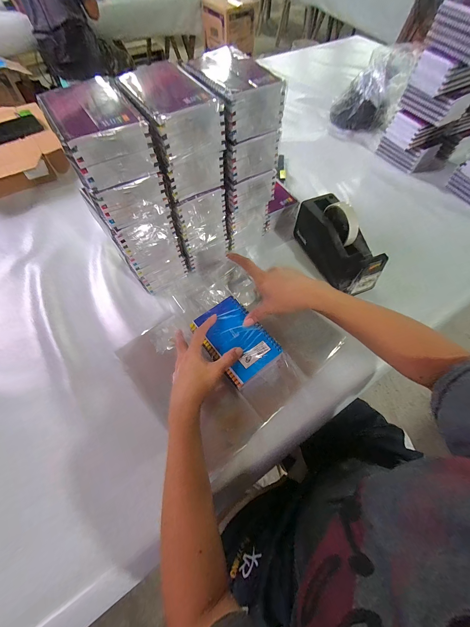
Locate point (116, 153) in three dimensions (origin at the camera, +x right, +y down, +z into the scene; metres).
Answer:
(-0.135, -0.182, 0.279)

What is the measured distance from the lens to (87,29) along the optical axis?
4.241 feet

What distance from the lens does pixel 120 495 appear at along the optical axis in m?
0.333

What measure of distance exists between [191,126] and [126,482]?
1.564ft

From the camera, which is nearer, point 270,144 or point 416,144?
point 270,144

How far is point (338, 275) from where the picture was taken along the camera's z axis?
1.548 ft

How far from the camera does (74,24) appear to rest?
1.262m

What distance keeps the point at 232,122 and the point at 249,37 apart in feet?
6.687

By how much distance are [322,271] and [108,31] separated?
246.4 cm

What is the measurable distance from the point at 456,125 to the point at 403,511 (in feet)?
2.912

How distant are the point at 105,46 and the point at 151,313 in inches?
73.86

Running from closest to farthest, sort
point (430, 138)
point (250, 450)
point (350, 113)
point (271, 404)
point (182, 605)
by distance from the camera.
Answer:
point (182, 605) → point (250, 450) → point (271, 404) → point (430, 138) → point (350, 113)

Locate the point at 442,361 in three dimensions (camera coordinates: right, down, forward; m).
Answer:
(0.236, 0.055, 0.279)

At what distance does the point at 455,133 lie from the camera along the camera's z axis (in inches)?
25.66

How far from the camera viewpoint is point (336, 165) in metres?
0.704

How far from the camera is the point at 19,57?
1326mm

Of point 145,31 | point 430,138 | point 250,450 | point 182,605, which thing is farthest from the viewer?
point 145,31

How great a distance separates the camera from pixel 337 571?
224 millimetres

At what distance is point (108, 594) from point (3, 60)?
2232mm

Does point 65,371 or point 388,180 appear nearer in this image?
point 65,371

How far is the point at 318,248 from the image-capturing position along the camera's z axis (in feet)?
1.643

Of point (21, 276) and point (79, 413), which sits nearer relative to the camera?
point (79, 413)

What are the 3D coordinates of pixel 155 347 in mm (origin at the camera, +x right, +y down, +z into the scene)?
(-141, 61, 437)
